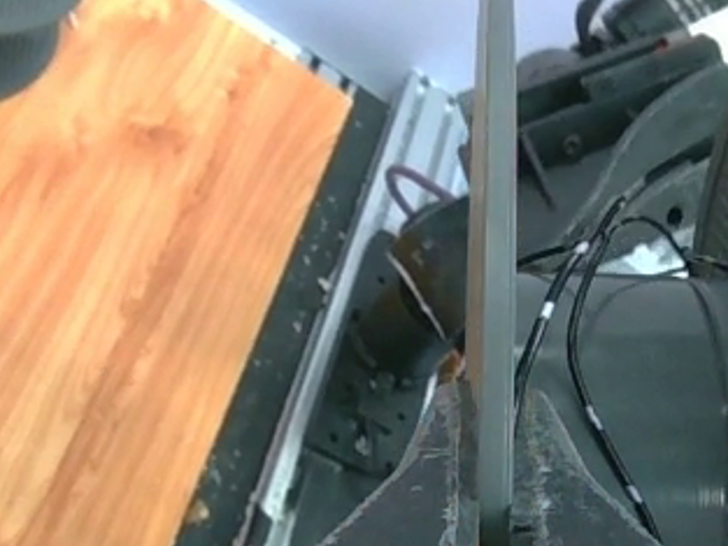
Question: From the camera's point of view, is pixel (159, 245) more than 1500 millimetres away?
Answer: nope

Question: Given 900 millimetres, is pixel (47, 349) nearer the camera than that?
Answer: yep

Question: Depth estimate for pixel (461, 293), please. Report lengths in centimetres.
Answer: Depth: 56.2 centimetres.

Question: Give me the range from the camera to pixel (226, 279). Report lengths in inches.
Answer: The depth is 25.9 inches.

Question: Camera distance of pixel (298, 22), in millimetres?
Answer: That's 895 millimetres.

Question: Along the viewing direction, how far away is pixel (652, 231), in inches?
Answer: The camera is 13.0 inches from pixel (652, 231).

